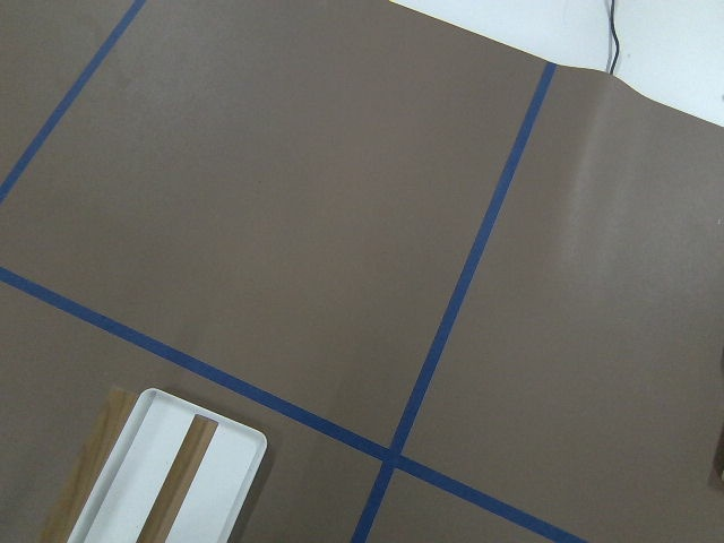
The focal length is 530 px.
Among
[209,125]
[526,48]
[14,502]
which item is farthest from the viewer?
[526,48]

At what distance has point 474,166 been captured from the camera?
0.479 meters

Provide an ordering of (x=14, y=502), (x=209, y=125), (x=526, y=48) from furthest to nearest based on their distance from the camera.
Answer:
(x=526, y=48), (x=209, y=125), (x=14, y=502)

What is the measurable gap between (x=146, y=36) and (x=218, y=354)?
0.325 meters

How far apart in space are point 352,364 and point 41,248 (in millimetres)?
283

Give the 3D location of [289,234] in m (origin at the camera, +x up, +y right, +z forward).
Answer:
(0.035, -0.064, 0.456)

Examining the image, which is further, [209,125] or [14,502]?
[209,125]

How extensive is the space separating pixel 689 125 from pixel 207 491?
0.534 metres

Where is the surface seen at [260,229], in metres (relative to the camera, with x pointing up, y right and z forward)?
(0.040, -0.088, 0.457)

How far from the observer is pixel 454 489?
39.9 centimetres

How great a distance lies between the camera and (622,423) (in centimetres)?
41.5

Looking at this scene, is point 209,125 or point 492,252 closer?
point 492,252

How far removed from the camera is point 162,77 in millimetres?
500

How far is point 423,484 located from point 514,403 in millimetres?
95

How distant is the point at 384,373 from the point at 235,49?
34.2cm

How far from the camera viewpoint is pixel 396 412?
0.414 meters

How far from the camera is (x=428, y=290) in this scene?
44.4 cm

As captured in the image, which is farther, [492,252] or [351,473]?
[492,252]

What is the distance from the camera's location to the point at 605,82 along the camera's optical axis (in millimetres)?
509

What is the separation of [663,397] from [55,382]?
0.485 metres

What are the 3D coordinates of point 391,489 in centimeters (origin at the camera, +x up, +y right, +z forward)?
(-16.2, 2.2, 39.8)

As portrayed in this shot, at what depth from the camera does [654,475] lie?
404 millimetres

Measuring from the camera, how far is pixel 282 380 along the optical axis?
0.420 m
